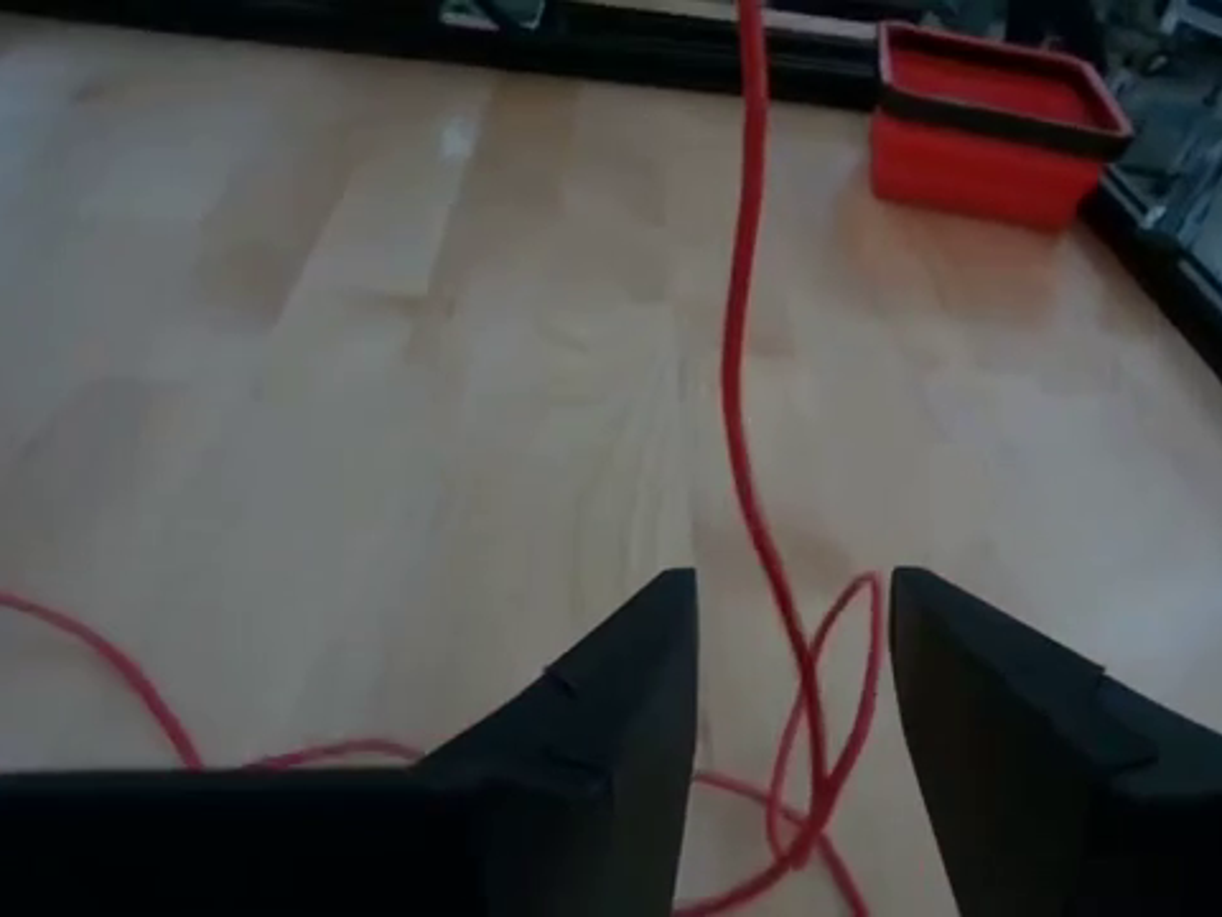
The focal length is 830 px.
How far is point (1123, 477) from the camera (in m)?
0.27
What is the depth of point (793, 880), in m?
0.16
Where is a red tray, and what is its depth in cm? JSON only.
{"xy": [1001, 128], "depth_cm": 35.7}
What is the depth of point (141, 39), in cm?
40.1
